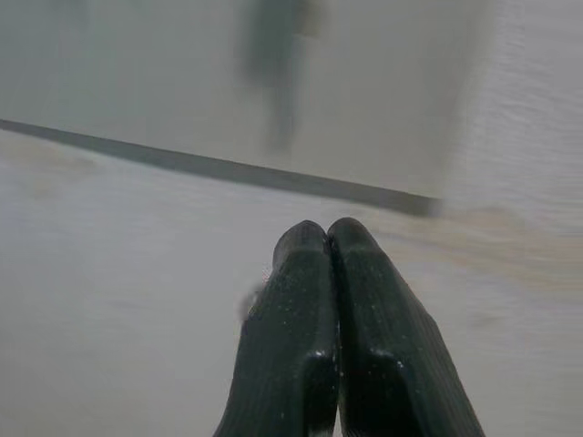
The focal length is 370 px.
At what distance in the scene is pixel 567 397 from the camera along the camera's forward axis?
0.193m

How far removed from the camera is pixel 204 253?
0.782ft

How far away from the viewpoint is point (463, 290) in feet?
0.624

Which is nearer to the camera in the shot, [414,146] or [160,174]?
[414,146]

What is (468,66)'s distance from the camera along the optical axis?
0.150m

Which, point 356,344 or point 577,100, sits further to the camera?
point 577,100

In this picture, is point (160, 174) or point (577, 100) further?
point (160, 174)

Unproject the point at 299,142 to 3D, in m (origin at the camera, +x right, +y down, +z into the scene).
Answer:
(0.004, -0.036, 0.186)

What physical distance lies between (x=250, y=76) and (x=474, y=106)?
10.3 centimetres

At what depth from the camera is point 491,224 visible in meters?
0.173

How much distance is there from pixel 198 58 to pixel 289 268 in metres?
0.152

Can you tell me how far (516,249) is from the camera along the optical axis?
0.571 ft

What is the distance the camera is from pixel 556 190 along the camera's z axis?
0.159 meters

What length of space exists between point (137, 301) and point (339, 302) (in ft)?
0.825

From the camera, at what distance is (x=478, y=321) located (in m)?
0.194

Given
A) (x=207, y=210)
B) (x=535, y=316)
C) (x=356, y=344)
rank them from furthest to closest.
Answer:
(x=207, y=210) → (x=535, y=316) → (x=356, y=344)

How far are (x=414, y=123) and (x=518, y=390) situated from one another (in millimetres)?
158

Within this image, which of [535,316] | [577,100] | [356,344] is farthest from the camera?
[535,316]

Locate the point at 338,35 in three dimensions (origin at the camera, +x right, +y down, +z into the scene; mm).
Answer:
(20, -78, 159)

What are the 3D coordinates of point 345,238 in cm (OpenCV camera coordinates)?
(1.2, 0.5, 8.3)

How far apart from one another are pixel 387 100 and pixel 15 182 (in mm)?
275

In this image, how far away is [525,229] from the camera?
169 mm

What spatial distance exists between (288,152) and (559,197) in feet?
0.409
